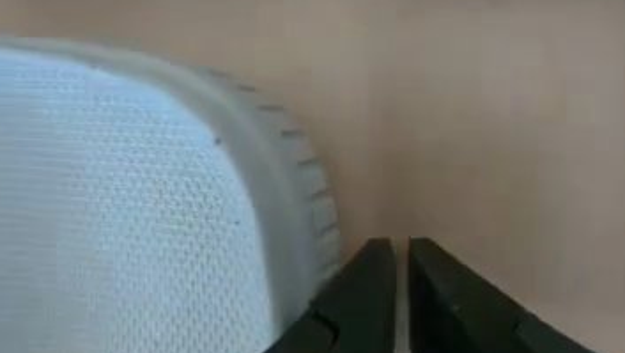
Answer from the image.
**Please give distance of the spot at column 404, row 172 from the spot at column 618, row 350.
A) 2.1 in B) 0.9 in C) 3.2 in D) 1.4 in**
A

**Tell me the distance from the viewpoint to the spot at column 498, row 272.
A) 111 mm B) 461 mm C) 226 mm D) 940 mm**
A

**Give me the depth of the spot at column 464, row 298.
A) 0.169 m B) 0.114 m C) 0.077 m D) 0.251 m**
C

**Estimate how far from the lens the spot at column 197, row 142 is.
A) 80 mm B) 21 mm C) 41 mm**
A

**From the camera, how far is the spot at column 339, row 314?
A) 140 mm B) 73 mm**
B

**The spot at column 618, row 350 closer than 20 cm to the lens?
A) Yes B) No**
A

